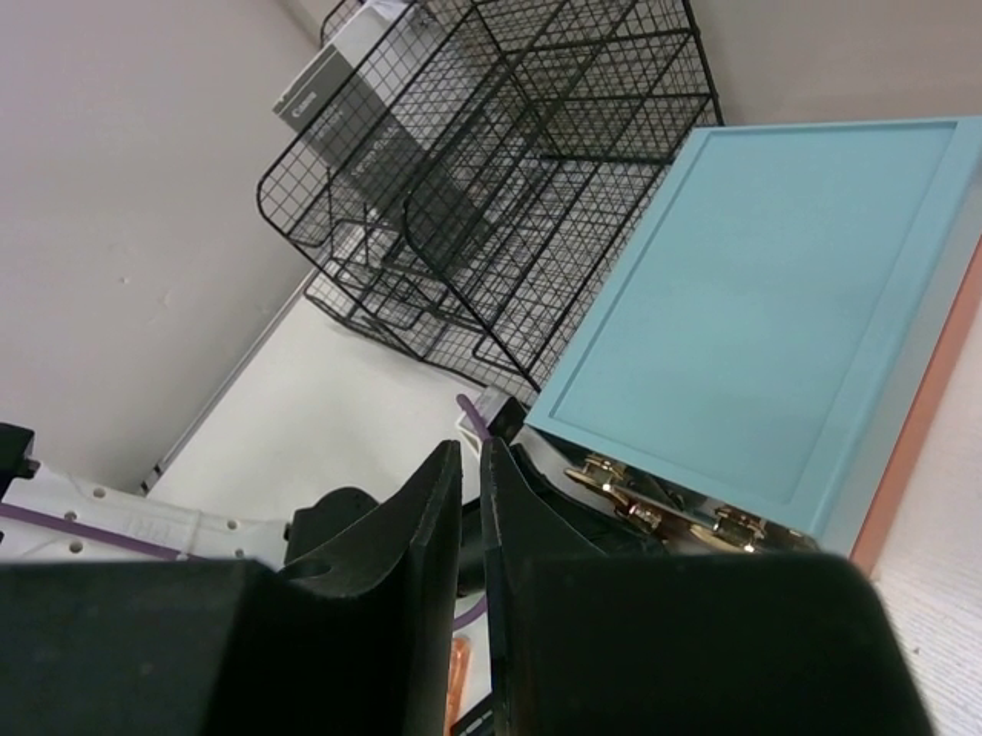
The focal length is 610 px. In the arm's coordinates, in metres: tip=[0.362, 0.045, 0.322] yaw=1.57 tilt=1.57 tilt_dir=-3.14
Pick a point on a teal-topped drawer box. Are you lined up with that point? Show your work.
Teal-topped drawer box: at (744, 361)
Spot straight below the gripper: (663, 622)
Gap right in the picture ≈ 0.064 m
Gap up in the picture ≈ 0.112 m
Picture right, in the arm's axes = (cos(yaw), sin(yaw)) = (cos(1.57), sin(1.57)) = (0.001, 1.000)
Picture up, in the arm's axes = (-sin(yaw), cos(yaw)) = (-1.000, 0.001)
Move = gap right × picture right + gap up × picture up = 0.064 × (0.001, 1.000) + 0.112 × (-1.000, 0.001) = (-0.112, 0.064) m
Target = tip + move = (0.362, 0.045) + (-0.112, 0.064) = (0.250, 0.109) m
Distance to move = √((-0.112)² + 0.064²) = 0.129 m
Lined up (within 0.02 m)? 0.129 ≥ 0.02, so no
